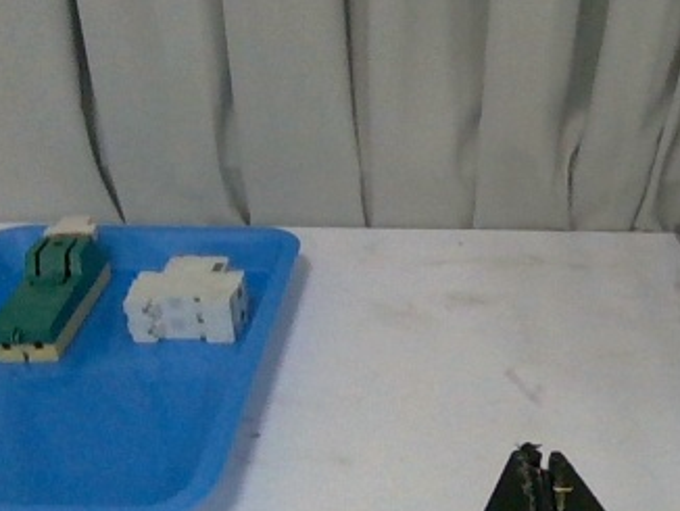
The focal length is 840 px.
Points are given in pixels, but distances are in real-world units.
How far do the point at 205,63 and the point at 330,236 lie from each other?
0.180 meters

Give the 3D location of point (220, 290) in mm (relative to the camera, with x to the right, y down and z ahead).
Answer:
(-82, 25, 594)

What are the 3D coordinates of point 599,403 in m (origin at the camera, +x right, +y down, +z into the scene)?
(0.167, 0.095, 0.519)

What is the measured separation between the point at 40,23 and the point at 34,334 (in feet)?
0.813

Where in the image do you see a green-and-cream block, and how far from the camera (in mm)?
[51,295], 617 mm

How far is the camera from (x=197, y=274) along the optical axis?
0.616 m

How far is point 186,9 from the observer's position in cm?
64.5

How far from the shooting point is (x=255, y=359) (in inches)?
21.29

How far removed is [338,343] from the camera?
59.7 cm

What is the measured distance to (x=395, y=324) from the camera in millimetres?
615

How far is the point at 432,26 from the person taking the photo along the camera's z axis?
0.635 metres

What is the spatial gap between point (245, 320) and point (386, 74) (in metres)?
0.219

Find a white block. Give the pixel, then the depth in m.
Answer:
(186, 305), 0.590 m

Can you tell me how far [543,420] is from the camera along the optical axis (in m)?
0.508

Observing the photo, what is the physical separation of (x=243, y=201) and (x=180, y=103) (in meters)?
0.105

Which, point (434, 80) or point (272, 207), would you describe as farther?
point (272, 207)

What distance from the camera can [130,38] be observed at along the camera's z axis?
665 millimetres

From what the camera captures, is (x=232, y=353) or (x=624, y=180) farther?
(x=624, y=180)
